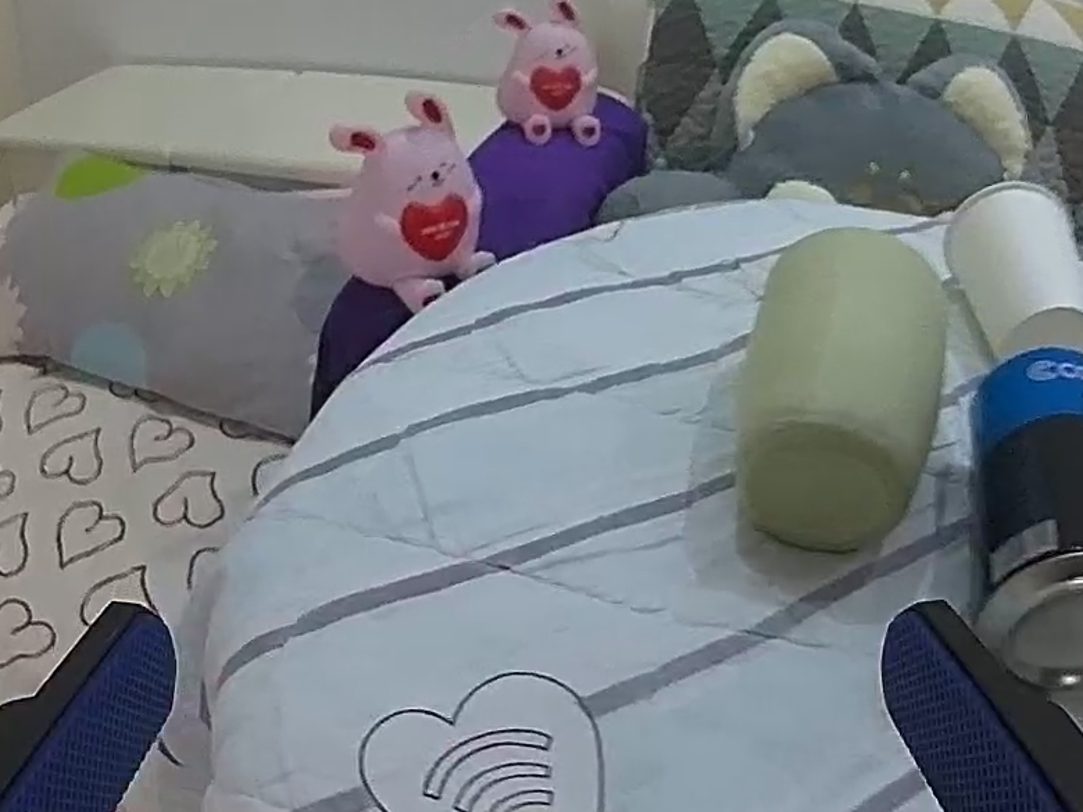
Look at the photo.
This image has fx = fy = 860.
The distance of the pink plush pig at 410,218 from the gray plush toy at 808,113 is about 0.52 m.
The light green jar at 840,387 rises 0.07 m from the table.
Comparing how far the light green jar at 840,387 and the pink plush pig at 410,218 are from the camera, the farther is the pink plush pig.
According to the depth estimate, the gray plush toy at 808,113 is 0.90 m from the camera.
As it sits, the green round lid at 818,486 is 0.05 m tall.
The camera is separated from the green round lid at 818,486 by 0.26 m.
